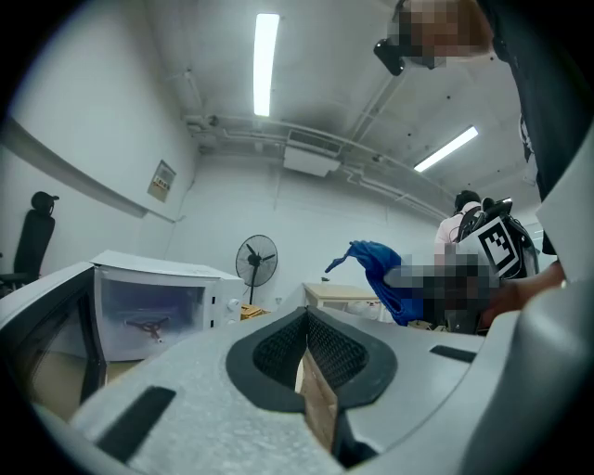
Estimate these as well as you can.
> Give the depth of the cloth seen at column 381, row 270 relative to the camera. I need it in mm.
170 millimetres
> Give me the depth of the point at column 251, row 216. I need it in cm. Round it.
247 centimetres
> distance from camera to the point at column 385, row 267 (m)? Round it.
0.17 metres
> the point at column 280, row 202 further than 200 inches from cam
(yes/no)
No
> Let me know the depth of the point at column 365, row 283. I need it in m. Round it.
2.70 metres
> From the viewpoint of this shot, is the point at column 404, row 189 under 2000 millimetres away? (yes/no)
No
